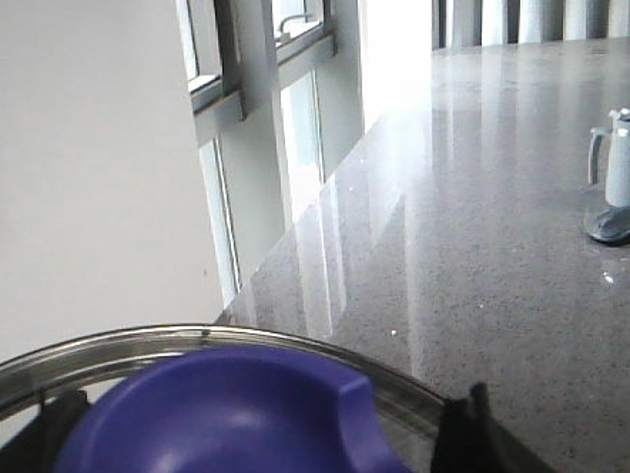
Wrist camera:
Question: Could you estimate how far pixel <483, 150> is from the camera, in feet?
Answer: 4.5 ft

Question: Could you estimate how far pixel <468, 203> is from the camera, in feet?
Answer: 3.7 ft

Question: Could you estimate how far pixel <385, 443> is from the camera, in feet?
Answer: 0.3 ft

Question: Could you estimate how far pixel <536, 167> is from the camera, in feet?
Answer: 4.1 ft

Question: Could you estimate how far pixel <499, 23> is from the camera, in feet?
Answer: 8.1 ft

